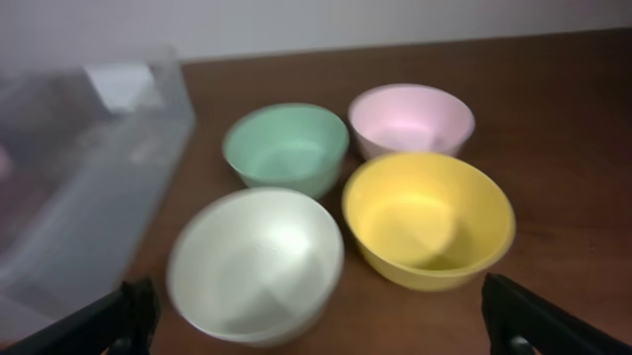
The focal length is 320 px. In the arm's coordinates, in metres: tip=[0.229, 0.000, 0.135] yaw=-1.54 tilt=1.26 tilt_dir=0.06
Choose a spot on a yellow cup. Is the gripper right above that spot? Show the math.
Yellow cup: pixel (429, 212)
Where the gripper would land: below the picture
Offset right in the picture: about 0.091 m
Offset up in the picture: about 0.146 m
Picture right, in the arm's axes = (cos(yaw), sin(yaw)) = (cos(-1.54), sin(-1.54)) = (0.031, -1.000)
Picture up, in the arm's axes = (-sin(yaw), cos(yaw)) = (1.000, 0.031)
Move = offset right * picture right + offset up * picture up = 0.091 * (0.031, -1.000) + 0.146 * (1.000, 0.031) = (0.149, -0.086) m
Goal = tip + move = (0.229, 0.000) + (0.149, -0.086) = (0.378, -0.086) m
Distance to move = sqrt(0.149^2 + (-0.086)^2) = 0.172 m
Lined up (within 0.02 m)? 0.172 >= 0.02, so no
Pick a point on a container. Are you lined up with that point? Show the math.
Container: pixel (286, 143)
Where the gripper would land: below the picture
Offset right in the picture: about -0.047 m
Offset up in the picture: about 0.260 m
Picture right, in the arm's axes = (cos(yaw), sin(yaw)) = (cos(-1.54), sin(-1.54)) = (0.031, -1.000)
Picture up, in the arm's axes = (-sin(yaw), cos(yaw)) = (1.000, 0.031)
Move = offset right * picture right + offset up * picture up = -0.047 * (0.031, -1.000) + 0.260 * (1.000, 0.031) = (0.259, 0.055) m
Goal = tip + move = (0.229, 0.000) + (0.259, 0.055) = (0.488, 0.055) m
Distance to move = sqrt(0.259^2 + 0.055^2) = 0.265 m
Lined up (within 0.02 m)? 0.265 >= 0.02, so no
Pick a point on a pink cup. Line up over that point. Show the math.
Pink cup: pixel (409, 117)
Where the gripper would land: below the picture
Offset right in the picture: about 0.100 m
Offset up in the picture: about 0.282 m
Picture right, in the arm's axes = (cos(yaw), sin(yaw)) = (cos(-1.54), sin(-1.54)) = (0.031, -1.000)
Picture up, in the arm's axes = (-sin(yaw), cos(yaw)) = (1.000, 0.031)
Move = offset right * picture right + offset up * picture up = 0.100 * (0.031, -1.000) + 0.282 * (1.000, 0.031) = (0.285, -0.091) m
Goal = tip + move = (0.229, 0.000) + (0.285, -0.091) = (0.514, -0.091) m
Distance to move = sqrt(0.285^2 + (-0.091)^2) = 0.299 m
Lined up already (within 0.02 m)? 0.299 >= 0.02, so no
